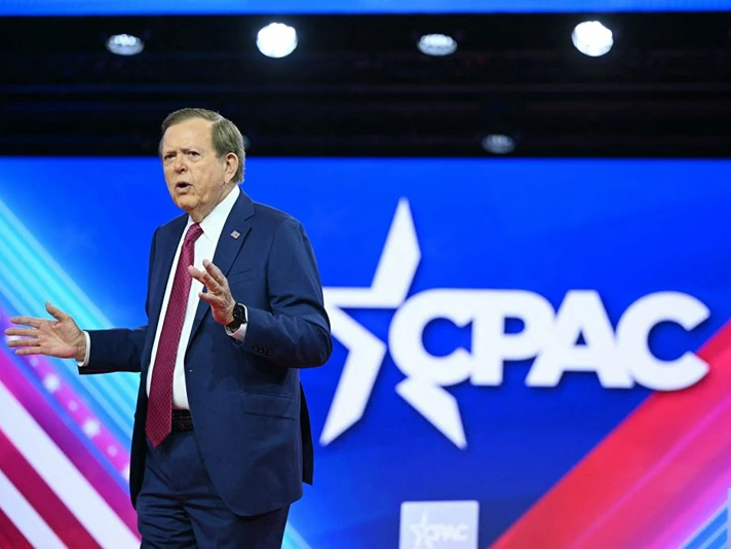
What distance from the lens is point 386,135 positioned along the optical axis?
10.3 metres

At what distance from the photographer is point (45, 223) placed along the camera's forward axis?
33.9 ft

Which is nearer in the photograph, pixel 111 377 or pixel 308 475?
pixel 308 475

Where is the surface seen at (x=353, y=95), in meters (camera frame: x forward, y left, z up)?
(10.31, 0.05, 0.83)

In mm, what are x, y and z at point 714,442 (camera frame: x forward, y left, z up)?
(9802, -1528, -736)

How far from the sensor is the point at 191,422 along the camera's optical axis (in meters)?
5.16

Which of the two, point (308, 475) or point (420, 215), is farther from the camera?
point (420, 215)

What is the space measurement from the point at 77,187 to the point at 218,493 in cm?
543

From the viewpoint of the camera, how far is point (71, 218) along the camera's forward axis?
33.9 feet

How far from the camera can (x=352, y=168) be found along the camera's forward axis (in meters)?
10.2

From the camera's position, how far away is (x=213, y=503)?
16.7 ft

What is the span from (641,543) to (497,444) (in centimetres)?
76

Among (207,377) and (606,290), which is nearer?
(207,377)

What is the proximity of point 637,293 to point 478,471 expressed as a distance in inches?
41.9

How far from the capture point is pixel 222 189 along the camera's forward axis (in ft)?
18.2

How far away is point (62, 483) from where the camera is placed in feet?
32.9

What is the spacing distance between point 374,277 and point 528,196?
784 millimetres

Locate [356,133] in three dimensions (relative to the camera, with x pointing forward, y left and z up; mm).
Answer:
(10368, 40, 654)

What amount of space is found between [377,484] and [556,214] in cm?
146

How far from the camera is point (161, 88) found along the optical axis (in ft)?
34.0

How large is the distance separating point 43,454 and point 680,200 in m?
3.08
